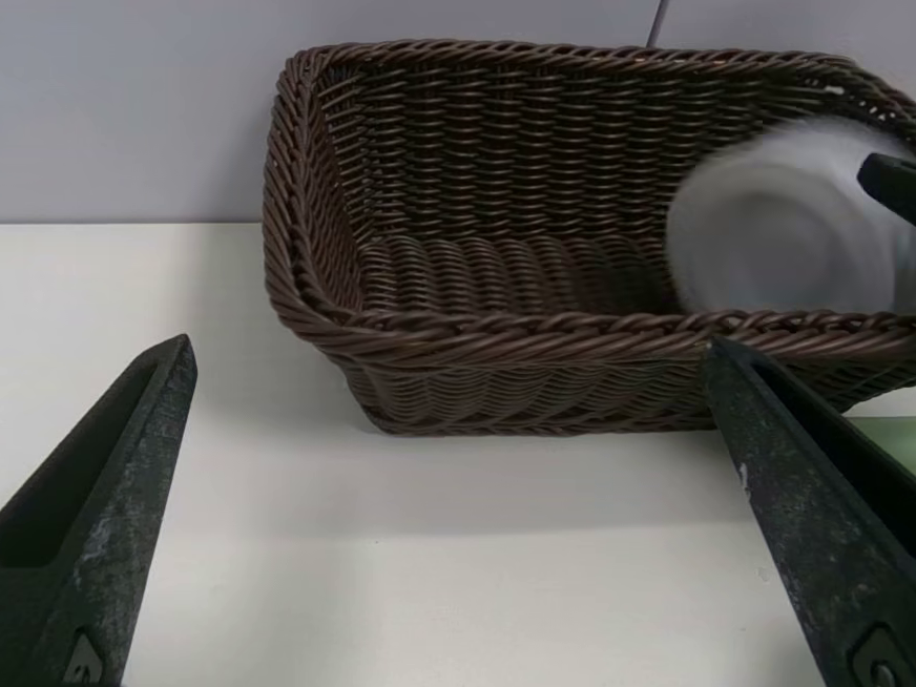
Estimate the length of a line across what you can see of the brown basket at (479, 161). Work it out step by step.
True span ≈ 18.7 cm
Edges: (664, 50), (664, 430)
Span in pixels = 430 − 50 = 380 px
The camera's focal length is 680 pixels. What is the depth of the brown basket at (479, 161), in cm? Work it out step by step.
Depth = focal length × true span / span in pixels = 680 × 18.7 / 380 = 33.5 cm
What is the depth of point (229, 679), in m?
0.238
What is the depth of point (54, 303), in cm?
35.8
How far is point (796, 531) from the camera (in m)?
0.090
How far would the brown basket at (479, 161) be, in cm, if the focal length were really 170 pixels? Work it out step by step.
Depth = focal length × true span / span in pixels = 170 × 18.7 / 380 = 8.4 cm
